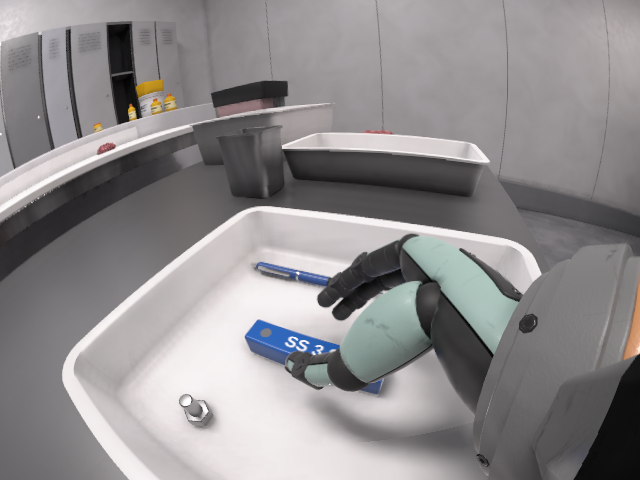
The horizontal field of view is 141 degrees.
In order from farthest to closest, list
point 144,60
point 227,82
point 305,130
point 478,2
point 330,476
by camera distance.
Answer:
1. point 227,82
2. point 144,60
3. point 478,2
4. point 305,130
5. point 330,476

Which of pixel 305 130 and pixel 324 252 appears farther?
pixel 305 130

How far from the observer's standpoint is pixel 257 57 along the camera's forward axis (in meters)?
2.271

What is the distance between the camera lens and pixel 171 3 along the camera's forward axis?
1.653 m

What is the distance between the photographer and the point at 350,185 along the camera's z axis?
495 millimetres

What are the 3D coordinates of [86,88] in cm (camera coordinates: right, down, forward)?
(-178.5, -115.8, 115.6)

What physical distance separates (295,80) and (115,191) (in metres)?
1.955

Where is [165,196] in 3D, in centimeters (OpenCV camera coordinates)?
(-38.2, -10.8, 55.8)

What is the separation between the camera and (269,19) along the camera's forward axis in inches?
78.16

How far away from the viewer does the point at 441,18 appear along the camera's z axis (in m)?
1.460

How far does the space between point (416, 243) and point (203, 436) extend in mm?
168

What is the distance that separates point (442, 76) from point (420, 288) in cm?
242.7

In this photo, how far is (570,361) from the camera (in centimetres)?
2.1

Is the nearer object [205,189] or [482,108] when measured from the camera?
[205,189]

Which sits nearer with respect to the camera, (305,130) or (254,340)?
(254,340)

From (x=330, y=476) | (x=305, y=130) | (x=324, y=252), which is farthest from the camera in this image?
(x=305, y=130)

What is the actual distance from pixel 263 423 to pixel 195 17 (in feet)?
11.934

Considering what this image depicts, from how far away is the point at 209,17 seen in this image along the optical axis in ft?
7.009

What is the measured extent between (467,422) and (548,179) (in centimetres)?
271.2

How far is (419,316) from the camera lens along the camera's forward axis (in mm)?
71

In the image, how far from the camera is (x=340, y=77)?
2.113m

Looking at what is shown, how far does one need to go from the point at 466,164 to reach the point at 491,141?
6.873 feet

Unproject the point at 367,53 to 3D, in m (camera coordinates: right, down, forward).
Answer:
(0.429, -1.685, 1.896)
